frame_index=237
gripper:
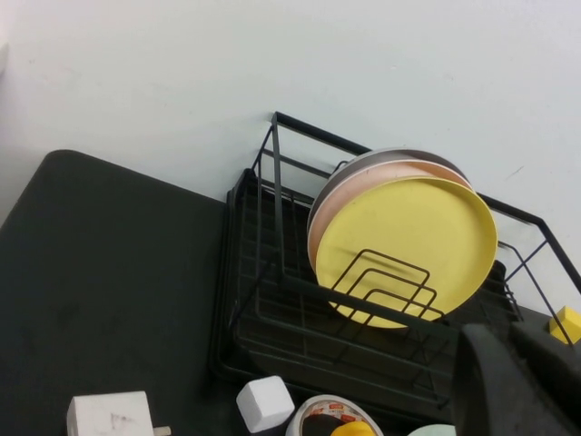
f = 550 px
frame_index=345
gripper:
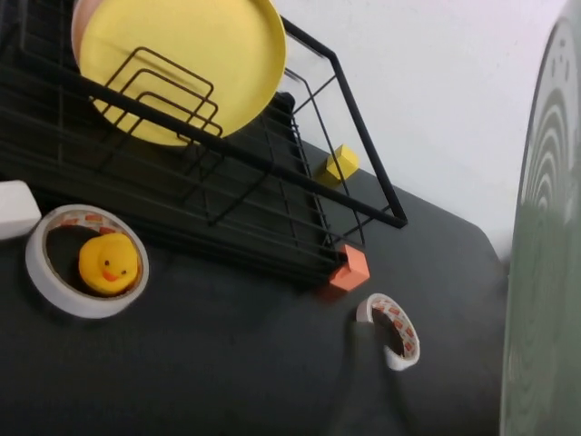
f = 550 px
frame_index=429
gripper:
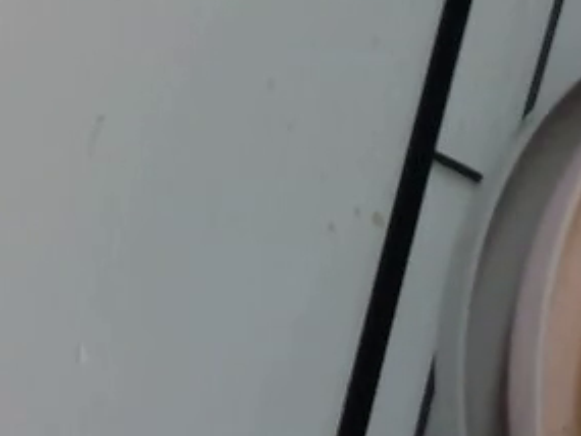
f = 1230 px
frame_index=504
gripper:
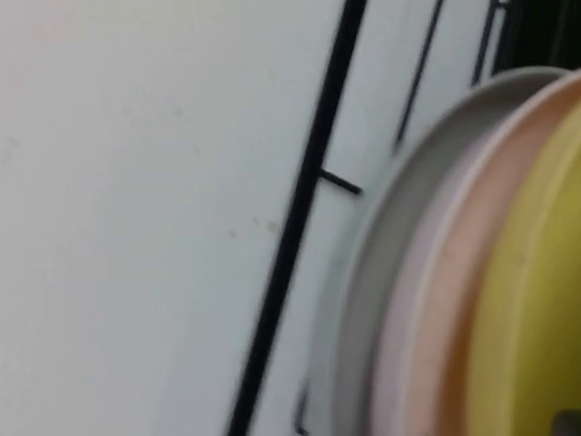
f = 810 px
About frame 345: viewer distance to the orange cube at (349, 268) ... 66.9cm.
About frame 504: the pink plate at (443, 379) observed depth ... 22.6cm.
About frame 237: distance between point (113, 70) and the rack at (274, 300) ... 34.0cm.
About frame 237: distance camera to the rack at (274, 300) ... 61.4cm.
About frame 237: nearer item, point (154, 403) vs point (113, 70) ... Point (154, 403).
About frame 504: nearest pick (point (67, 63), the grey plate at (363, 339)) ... The grey plate at (363, 339).
